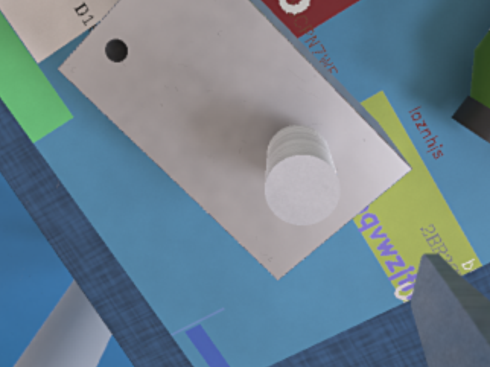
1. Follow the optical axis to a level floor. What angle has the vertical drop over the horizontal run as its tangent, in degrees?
70°.
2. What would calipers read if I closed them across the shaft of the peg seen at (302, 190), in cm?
2.5cm.
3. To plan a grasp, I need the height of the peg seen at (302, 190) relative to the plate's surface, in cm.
4.1cm.
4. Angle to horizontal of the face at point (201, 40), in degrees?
0°.
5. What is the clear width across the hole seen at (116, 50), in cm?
0.9cm.
